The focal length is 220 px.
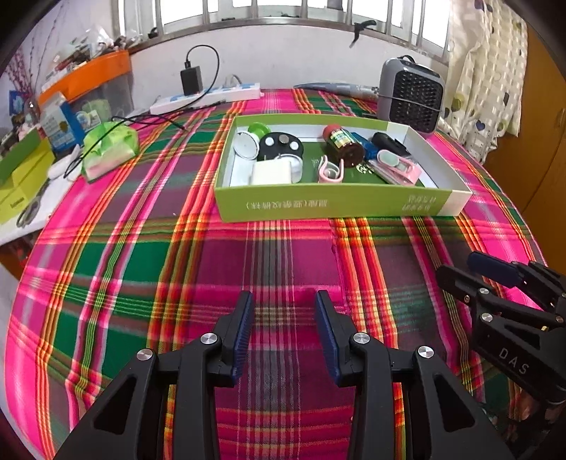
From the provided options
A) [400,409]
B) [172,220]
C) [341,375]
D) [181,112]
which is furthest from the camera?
[181,112]

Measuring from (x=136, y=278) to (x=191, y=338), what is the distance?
0.221 ft

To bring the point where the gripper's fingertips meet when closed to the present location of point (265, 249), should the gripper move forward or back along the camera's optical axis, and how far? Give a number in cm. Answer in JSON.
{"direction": "forward", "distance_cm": 2.2}

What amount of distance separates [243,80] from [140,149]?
16.75 inches

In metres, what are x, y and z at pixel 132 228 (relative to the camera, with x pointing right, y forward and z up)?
(-0.137, 0.166, 0.011)

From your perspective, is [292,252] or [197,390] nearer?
[197,390]

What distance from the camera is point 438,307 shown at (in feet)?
0.40

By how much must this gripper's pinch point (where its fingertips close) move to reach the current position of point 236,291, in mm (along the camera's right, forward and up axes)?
(-29, 3, 3)

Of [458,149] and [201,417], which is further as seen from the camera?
[458,149]

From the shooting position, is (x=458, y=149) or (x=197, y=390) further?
(x=458, y=149)

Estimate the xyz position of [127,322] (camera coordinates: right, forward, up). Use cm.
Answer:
(-10.7, 11.4, -5.6)

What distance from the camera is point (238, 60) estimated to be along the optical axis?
456mm

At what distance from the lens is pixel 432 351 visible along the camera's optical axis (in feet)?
0.20

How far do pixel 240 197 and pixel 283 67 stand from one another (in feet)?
1.93

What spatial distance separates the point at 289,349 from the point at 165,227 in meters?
0.14

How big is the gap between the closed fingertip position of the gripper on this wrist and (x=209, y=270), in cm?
5.3

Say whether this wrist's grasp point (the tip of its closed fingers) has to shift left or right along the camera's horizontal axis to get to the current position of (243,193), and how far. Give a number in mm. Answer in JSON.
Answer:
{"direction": "left", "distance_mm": 26}

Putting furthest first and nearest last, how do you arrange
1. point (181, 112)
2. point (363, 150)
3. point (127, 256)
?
point (181, 112) → point (363, 150) → point (127, 256)

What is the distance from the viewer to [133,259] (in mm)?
145

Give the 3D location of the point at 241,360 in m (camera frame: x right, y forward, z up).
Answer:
(-0.017, 0.077, -0.048)

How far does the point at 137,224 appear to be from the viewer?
0.551 feet

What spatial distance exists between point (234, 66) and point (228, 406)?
71.0cm

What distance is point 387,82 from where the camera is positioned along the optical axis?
0.779 ft

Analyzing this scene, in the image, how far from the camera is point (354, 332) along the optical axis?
0.08 meters

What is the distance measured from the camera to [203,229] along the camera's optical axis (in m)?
0.16

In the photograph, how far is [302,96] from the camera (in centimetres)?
40.8

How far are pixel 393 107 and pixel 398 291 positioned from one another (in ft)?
0.94
